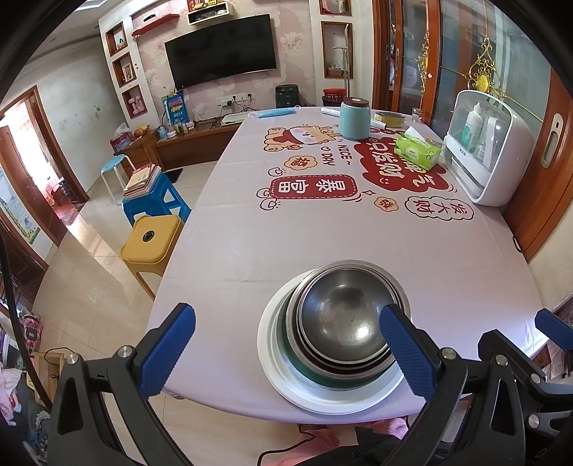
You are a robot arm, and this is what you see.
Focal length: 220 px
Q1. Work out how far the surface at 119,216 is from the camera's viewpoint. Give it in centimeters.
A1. 188.6 cm

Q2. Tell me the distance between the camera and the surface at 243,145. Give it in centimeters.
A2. 70.8 cm

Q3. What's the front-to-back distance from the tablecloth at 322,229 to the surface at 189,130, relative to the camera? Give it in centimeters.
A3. 154.3 cm

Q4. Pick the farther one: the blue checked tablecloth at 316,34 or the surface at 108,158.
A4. not found

